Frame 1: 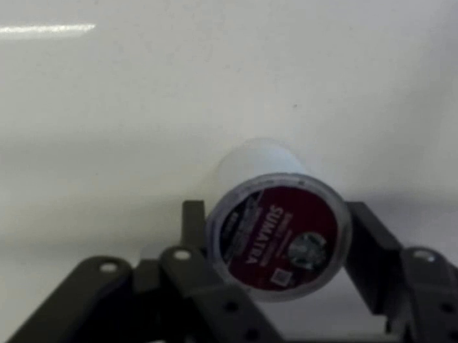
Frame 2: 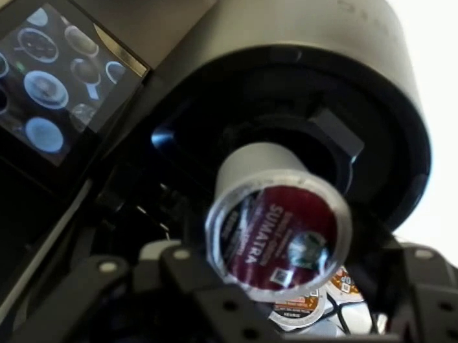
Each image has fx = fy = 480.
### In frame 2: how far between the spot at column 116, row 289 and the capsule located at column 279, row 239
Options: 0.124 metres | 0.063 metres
0.063 metres

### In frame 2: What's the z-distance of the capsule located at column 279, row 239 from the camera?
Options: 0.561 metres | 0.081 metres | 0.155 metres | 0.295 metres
0.155 metres

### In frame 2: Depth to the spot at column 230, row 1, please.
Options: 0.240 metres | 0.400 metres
0.240 metres

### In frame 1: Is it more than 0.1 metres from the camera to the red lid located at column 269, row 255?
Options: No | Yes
Yes

